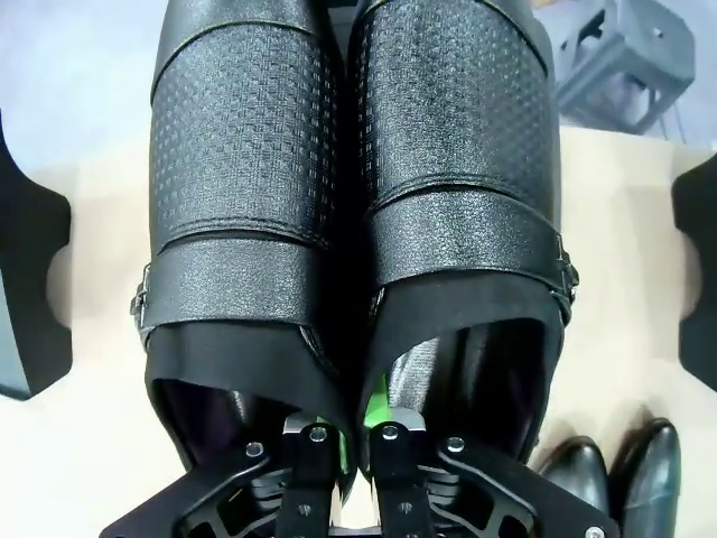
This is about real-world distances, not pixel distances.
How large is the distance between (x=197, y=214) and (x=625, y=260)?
315mm

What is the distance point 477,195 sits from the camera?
4.20 inches

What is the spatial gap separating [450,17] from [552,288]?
0.303 feet

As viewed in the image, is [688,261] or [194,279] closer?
[194,279]

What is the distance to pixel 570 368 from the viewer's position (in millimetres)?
281

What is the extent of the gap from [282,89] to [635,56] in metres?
1.104

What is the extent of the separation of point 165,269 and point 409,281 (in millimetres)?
69

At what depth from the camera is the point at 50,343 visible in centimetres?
28.5

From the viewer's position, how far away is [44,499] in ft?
1.021

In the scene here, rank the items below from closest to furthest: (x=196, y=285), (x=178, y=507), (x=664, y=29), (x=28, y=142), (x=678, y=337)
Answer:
(x=178, y=507), (x=196, y=285), (x=678, y=337), (x=664, y=29), (x=28, y=142)

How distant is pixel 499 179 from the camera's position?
0.358ft

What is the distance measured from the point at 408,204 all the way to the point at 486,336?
52mm

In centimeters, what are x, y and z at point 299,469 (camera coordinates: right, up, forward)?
(-1.5, -5.0, 9.7)

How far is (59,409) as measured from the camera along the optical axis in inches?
12.25

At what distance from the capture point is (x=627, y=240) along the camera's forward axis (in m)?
0.281

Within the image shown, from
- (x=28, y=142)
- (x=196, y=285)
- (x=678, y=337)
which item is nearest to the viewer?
(x=196, y=285)

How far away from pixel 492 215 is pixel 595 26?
119.2 centimetres

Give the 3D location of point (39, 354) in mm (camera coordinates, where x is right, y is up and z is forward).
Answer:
(-275, -69, 270)

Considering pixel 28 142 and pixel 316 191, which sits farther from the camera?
pixel 28 142

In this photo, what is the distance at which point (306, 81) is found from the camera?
11.8 centimetres

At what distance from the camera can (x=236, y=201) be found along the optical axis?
0.109 metres

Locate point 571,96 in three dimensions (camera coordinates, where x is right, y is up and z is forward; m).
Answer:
(0.665, 0.552, 1.047)

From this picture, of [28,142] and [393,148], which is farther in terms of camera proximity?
[28,142]
